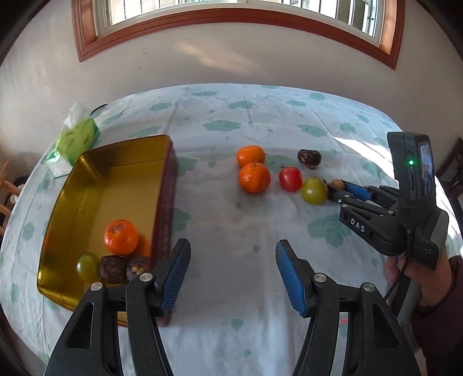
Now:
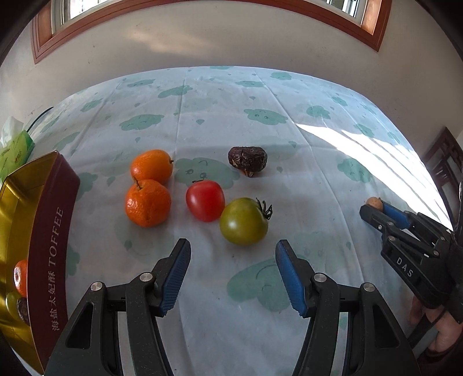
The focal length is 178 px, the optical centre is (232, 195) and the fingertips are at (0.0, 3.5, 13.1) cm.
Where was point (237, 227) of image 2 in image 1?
[313, 192]
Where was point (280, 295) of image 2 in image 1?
[336, 236]
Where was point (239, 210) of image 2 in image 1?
[313, 183]
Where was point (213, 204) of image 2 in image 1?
[297, 180]
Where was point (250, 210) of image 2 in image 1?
[320, 183]
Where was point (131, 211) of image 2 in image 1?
[247, 180]
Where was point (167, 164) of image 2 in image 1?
[263, 155]
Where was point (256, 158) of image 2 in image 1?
[317, 156]
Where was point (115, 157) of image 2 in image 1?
[211, 148]
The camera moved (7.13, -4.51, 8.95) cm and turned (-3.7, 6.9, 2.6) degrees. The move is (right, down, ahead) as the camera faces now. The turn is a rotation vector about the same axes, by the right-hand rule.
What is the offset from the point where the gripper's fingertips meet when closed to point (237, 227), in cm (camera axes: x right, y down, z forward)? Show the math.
Same point in image 1: (313, 192)
Lens distortion: too large to triangulate
Depth ≈ 12.4 cm
Right of the camera = (x − centre x) × depth ÷ focal length = (237 − 232) × 12.4 ÷ 178 = 0.3 cm
Down from the camera = (y − centre y) × depth ÷ focal length = (227 − 195) × 12.4 ÷ 178 = 2.2 cm
Offset = (right, down, depth) − fingertips = (0.3, 2.2, 12.4) − (0.0, 3.5, 13.1) = (0.3, -1.3, -0.7) cm
Would closing now pinch that exact spot? maybe
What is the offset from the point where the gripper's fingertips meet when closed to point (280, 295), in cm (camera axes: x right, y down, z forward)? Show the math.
Same point in image 1: (336, 236)
Lens distortion: significant, but it mostly cancels in the depth
Corrected for the turn = (336, 236) rotated by (3.7, -6.9, -2.6) degrees = (309, 218)
Parallax in y = 218 − 295 = -77 px
Pixels from centre = 218 − 195 = 23 px
Depth = (focal length × move down − pixels from centre × move ahead) ÷ parallax = (178 × (-4.51) − 23 × 8.95) ÷ (-77) = (-802.78 − 205.85) ÷ (-77) = -1008.63 ÷ (-77) = 13.1 cm
Right of the camera ≈ 4.1 cm
Down from the camera ≈ 8.5 cm
Offset = (right, down, depth) − fingertips = (4.1, 8.5, 13.1) − (0.0, 3.5, 13.1) = (4.1, 5.0, 0.0) cm
Would closing now pinch that exact spot? no
